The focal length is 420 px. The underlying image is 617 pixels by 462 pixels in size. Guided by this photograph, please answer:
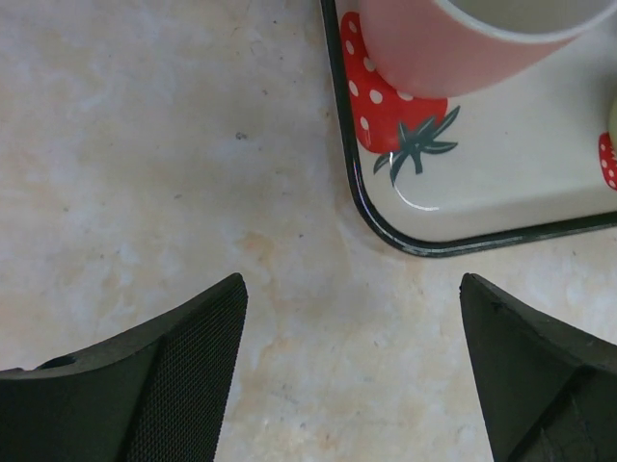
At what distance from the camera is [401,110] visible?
21.4 centimetres

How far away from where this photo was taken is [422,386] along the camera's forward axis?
22.5 cm

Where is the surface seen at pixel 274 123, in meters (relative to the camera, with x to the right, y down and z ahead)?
(-0.017, -0.055, 0.217)

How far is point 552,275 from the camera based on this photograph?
0.725 feet

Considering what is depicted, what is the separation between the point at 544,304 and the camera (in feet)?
0.73

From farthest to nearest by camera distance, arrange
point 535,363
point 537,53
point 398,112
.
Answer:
point 398,112
point 537,53
point 535,363

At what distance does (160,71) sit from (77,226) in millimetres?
88

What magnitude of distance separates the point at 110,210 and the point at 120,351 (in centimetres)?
15.2

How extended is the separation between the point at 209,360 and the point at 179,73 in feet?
0.52

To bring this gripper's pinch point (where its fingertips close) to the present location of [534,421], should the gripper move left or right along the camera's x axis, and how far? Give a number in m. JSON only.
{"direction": "right", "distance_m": 0.032}

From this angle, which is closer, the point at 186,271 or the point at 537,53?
the point at 537,53

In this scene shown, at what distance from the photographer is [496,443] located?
0.11m

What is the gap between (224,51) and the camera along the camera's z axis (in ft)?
0.70

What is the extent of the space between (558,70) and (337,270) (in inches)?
6.44

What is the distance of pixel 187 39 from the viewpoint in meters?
0.21

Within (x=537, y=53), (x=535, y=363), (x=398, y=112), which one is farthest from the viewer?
(x=398, y=112)

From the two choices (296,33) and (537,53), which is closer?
(537,53)

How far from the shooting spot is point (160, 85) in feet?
0.71

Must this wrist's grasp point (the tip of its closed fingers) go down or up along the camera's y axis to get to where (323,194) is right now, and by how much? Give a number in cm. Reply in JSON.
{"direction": "up", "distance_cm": 3.8}

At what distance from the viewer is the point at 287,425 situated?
226mm

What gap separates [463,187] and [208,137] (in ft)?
0.44

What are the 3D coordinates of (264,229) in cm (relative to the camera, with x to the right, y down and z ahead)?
(-2.2, -0.1, 22.0)

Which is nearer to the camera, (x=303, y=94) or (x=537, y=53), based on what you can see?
(x=537, y=53)

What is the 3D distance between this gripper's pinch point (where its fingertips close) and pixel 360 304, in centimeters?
7.7

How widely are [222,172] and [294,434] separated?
0.14m

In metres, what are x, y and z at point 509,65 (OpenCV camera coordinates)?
(0.068, -0.056, 0.134)

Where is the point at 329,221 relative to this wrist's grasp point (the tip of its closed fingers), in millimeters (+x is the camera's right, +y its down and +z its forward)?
(-5, -24, 71)
